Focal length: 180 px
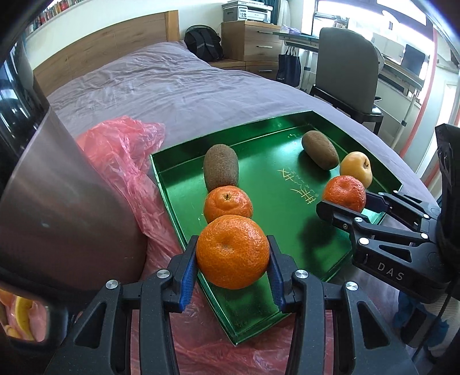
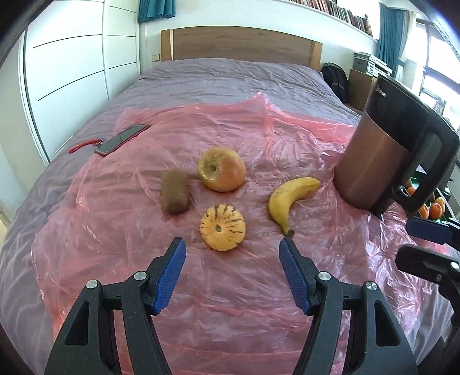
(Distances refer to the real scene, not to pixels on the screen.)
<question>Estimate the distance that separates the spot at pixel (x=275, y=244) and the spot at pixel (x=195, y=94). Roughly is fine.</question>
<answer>620 mm</answer>
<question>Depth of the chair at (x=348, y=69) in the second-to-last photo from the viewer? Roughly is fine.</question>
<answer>600 mm</answer>
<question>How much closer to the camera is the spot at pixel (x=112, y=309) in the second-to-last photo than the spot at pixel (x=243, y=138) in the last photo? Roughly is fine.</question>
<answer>317 mm</answer>
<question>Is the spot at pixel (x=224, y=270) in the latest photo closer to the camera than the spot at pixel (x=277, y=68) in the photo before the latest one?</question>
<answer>yes</answer>
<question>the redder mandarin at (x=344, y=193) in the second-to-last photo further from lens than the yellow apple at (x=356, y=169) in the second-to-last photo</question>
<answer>no</answer>
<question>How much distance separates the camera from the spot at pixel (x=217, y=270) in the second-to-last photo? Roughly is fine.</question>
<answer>87 mm</answer>
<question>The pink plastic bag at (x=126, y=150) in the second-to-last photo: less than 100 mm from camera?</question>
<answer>no</answer>
